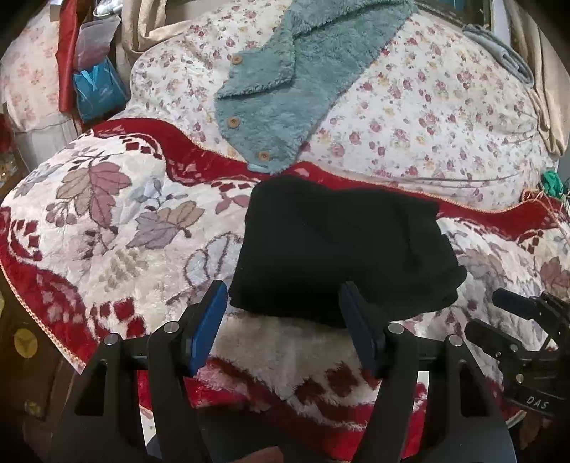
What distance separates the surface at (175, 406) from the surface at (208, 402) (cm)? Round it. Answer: 13
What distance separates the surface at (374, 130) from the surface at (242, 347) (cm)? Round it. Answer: 48
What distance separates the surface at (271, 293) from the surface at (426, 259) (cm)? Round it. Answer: 15
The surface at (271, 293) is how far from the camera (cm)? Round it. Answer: 16
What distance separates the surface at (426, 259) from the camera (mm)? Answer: 175
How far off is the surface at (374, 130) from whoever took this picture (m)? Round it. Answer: 0.43
